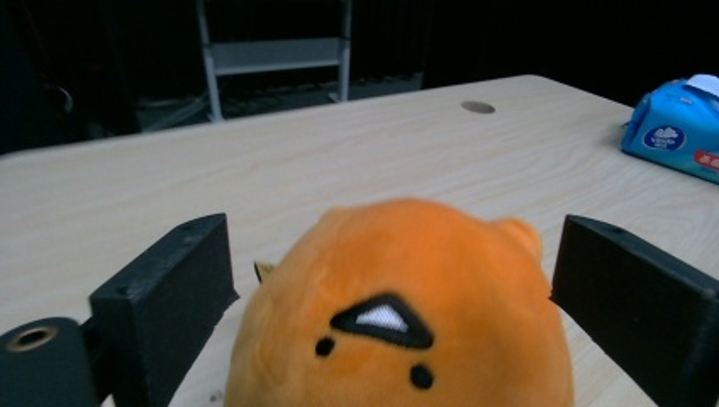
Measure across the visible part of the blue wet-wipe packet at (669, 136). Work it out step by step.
Actual size ≈ 9.9 cm
Edge pixels: (669, 82), (669, 167)
Size in pixels = 167 - 82 = 85 px
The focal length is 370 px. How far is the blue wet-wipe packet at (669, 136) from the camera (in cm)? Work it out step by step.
Distance from the camera = focal length × actual size / size in pixels = 370 × 9.9 / 85 = 43.1 cm
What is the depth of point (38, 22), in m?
1.25
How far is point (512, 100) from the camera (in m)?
0.56
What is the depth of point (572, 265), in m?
0.09
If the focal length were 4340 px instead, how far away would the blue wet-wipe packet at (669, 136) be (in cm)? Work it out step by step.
Distance from the camera = focal length × actual size / size in pixels = 4340 × 9.9 / 85 = 505.5 cm
